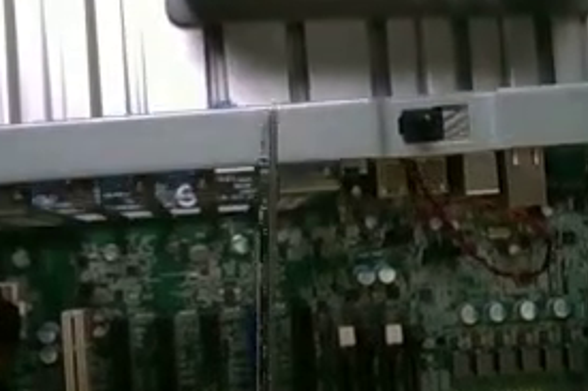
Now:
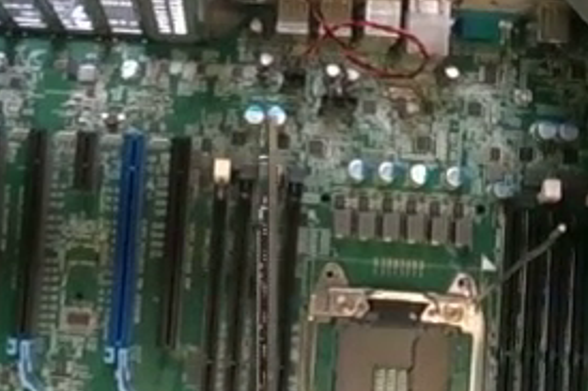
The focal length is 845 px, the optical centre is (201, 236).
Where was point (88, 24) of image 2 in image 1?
[197, 208]
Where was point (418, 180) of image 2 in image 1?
[527, 316]
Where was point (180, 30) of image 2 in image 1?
[288, 208]
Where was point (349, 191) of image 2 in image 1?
[462, 331]
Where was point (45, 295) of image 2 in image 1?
out of view
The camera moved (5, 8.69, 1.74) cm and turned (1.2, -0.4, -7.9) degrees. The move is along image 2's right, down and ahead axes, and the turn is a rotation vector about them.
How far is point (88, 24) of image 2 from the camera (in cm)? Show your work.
Match in image 1: (197, 208)
Lens distortion: small
Without the rotation = (197, 208) rotated by (-1.2, 0.4, 7.9) degrees = (206, 226)
Shift in y = 226 − 24 = 202 px
Pixels from centre = 226 − 236 = -10 px
Depth = (focal length × move down − pixels from centre × move ahead) / shift = (845 × 8.69 − (-10) × 1.74) / 202 = (7343.05 − (-17.4)) / 202 = 7360.45 / 202 = 36.4 cm
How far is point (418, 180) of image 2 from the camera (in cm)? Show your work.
Match in image 1: (527, 316)
Lens distortion: small
Without the rotation = (527, 316) rotated by (-1.2, 0.4, 7.9) degrees = (519, 379)
Shift in y = 379 − 180 = 199 px
Pixels from centre = 379 − 236 = 143 px
Depth = (focal length × move down − pixels from centre × move ahead) / shift = (845 × 8.69 − 143 × 1.74) / 199 = (7343.05 − 248.82) / 199 = 7094.23 / 199 = 35.6 cm
